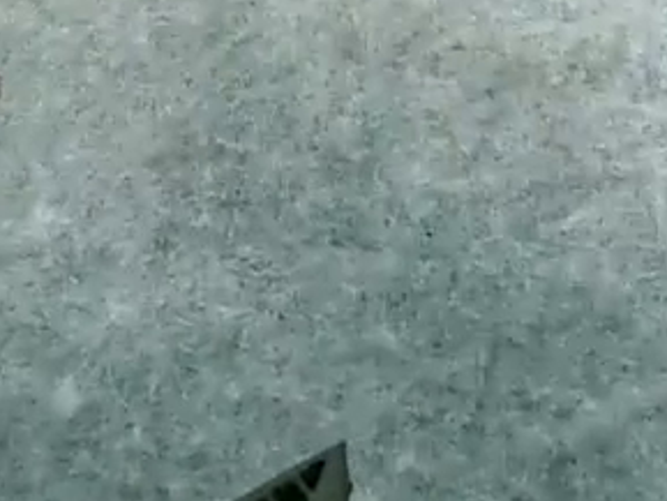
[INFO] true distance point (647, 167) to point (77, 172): 10.9 cm
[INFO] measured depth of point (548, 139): 19.7 cm
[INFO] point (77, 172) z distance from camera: 20.9 cm
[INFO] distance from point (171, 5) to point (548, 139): 8.2 cm
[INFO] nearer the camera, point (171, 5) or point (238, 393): Point (238, 393)
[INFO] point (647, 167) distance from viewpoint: 19.3 cm
